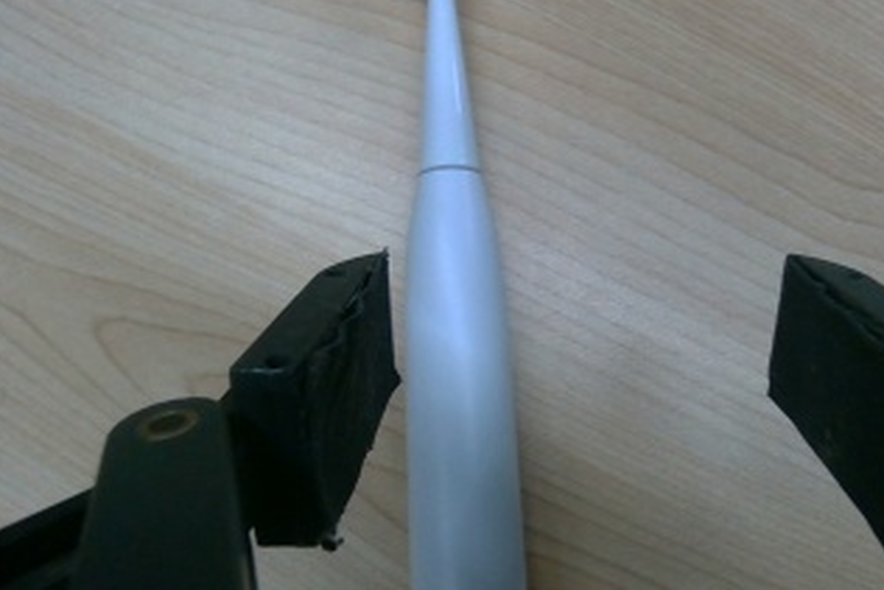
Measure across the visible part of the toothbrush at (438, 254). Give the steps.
True size ≈ 2.2 cm
Opposite edges: (406, 256), (495, 253)
Size in the image = √((495 − 406)² + (256 − 253)²) = 89 px
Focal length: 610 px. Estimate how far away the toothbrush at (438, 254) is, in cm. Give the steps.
Depth = focal length × true size ÷ size in the image = 610 × 2.2 ÷ 89 = 15.1 cm
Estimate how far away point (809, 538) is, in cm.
14.9
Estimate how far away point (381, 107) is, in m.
0.167
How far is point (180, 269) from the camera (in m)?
0.156
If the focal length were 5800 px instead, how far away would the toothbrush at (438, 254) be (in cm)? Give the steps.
Depth = focal length × true size ÷ size in the image = 5800 × 2.2 ÷ 89 = 143.4 cm
